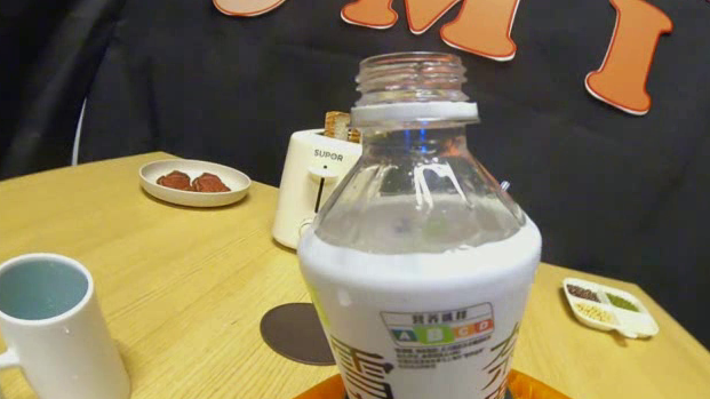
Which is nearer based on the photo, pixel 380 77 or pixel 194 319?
pixel 380 77

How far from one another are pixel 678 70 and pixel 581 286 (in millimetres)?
540

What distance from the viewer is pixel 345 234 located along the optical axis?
78 millimetres

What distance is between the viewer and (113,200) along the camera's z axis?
47.4cm

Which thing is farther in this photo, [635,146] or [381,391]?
[635,146]

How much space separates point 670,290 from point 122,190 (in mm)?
1081

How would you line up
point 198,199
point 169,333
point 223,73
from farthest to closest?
point 223,73
point 198,199
point 169,333

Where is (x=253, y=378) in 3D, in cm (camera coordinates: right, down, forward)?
(-8.1, 14.6, 23.7)

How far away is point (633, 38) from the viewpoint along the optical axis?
501 millimetres

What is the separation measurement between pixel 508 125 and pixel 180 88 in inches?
28.69

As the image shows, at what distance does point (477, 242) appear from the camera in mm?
70

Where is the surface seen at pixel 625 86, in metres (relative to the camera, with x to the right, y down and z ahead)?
(0.482, -0.252, 0.528)

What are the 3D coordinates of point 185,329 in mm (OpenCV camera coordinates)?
(-144, 117, 268)

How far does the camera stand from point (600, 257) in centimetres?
60.7

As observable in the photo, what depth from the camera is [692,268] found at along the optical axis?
0.55 metres

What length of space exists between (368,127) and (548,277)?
547 mm

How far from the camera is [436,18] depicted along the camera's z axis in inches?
23.49

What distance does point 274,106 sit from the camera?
726mm

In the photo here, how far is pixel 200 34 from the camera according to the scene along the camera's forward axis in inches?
29.39

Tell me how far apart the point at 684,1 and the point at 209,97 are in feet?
3.51

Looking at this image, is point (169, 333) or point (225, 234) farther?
point (225, 234)

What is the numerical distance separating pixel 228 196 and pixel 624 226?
709mm

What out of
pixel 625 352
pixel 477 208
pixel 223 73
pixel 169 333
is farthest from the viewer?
pixel 223 73
